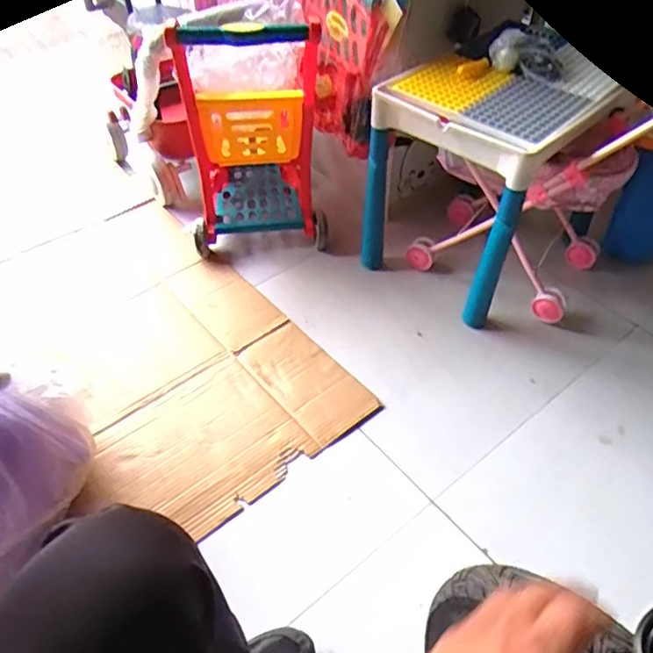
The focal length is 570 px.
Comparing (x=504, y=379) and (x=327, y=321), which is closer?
(x=504, y=379)

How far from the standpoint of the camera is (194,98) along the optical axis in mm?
1102

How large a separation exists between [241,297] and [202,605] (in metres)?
0.919

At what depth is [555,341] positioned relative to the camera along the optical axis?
1.118 m

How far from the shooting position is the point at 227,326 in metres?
1.188

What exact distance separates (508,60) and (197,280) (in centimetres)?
76.8

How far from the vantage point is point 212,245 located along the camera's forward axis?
1290 millimetres

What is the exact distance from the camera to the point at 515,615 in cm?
32.3

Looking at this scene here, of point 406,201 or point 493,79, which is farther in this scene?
point 406,201

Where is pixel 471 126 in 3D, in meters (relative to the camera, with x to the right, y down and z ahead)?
(0.233, -0.321, 0.913)

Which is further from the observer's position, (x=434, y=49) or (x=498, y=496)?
(x=434, y=49)

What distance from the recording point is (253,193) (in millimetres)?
1363

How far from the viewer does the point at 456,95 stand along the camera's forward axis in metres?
1.002

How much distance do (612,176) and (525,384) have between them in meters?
0.394

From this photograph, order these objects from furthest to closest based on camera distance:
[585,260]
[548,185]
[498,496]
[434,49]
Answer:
[585,260]
[434,49]
[548,185]
[498,496]

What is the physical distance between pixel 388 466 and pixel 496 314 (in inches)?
15.00

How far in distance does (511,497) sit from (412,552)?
18.4 cm

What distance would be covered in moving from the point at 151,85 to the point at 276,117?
0.286 m

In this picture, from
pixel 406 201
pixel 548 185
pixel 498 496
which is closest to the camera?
pixel 498 496

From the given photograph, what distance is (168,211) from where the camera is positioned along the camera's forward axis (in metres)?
1.502

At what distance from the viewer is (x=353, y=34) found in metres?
1.078

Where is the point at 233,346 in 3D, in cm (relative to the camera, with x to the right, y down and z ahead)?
(-18.6, 3.9, 113.0)

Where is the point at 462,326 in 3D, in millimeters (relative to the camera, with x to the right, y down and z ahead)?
(278, -1, 1159)
